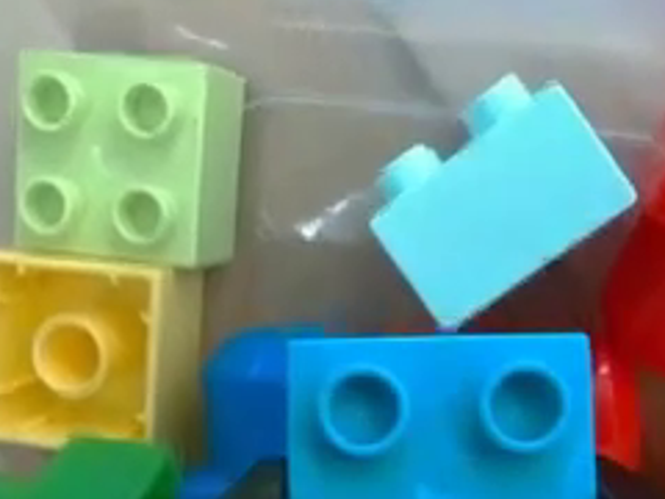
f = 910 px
hey which is further back, the green block at 126,115 or the small blue block at 439,419
Answer in a sentence.
Comparing the green block at 126,115 with the small blue block at 439,419, the object at greater depth is the green block.
For a 54 mm opening, is the green block at 126,115 narrow enough? Answer yes or no.
yes
